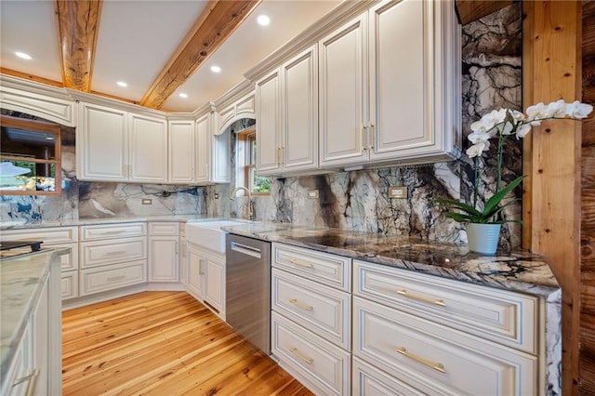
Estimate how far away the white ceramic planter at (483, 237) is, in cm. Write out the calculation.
Opposite edges: (465, 229), (500, 229)
Actual size ≈ 15.8 cm
Apparent size = 500 - 465 = 35 px
Focal length ≈ 240 px
Distance from the camera = focal length · actual size / apparent size = 240 · 15.8 / 35 = 108.3 cm
